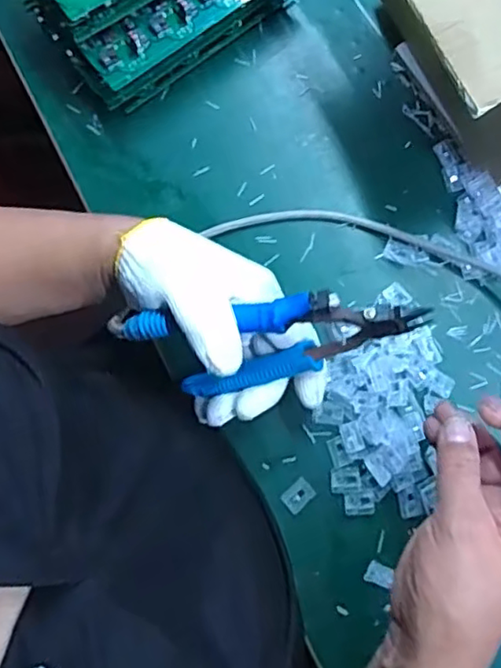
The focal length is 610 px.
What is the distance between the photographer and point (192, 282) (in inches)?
15.37

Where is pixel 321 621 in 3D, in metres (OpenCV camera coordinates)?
(0.052, 0.189, 0.457)

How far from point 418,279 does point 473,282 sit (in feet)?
0.146

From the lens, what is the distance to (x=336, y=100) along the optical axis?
49.9 cm

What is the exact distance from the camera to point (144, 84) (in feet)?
1.628

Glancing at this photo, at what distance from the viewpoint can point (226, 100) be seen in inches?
20.02

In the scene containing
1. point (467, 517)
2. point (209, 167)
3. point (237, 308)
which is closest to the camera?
point (467, 517)

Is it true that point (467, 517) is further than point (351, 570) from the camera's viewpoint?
No

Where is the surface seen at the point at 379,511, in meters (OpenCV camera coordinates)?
(0.094, 0.121, 0.454)

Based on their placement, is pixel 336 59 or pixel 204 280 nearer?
pixel 204 280

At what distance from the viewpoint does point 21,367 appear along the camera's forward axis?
0.348 metres

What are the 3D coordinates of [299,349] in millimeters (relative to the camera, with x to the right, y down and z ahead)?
(34, 8, 413)

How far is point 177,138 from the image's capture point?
0.507 m

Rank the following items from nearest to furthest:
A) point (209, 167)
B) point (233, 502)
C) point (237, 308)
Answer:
1. point (237, 308)
2. point (233, 502)
3. point (209, 167)

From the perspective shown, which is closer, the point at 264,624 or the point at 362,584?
the point at 264,624

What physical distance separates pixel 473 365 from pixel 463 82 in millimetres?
230

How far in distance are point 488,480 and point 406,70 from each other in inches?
13.47

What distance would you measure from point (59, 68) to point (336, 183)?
0.257 meters

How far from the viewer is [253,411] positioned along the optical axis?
0.431 meters

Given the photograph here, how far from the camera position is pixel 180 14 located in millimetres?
468

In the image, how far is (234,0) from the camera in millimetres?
468

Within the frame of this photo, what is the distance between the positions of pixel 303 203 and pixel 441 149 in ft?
0.413

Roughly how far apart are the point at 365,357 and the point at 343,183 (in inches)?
5.72
